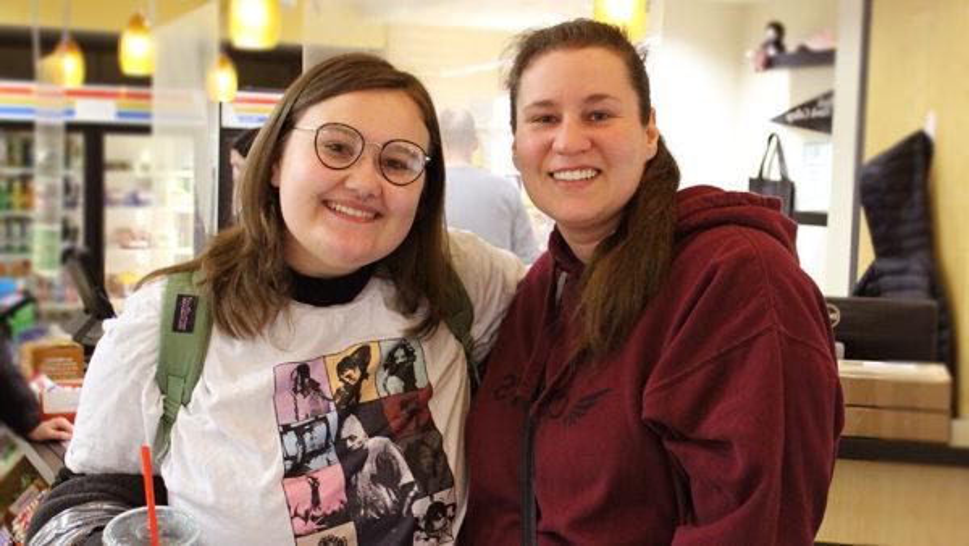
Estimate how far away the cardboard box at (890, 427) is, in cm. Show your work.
Edge pixels: (844, 421), (951, 428)
Real size ≈ 25.9 cm
Apparent size = √((951 - 844)² + (428 - 421)²) = 107 px
Focal length ≈ 870 px
Depth = focal length × real size / apparent size = 870 × 25.9 / 107 = 210.6 cm
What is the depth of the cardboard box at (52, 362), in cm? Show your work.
Edge pixels: (20, 359), (84, 359)
Real size ≈ 16.0 cm
Apparent size = 84 - 20 = 64 px
Depth = focal length × real size / apparent size = 870 × 16.0 / 64 = 217.5 cm
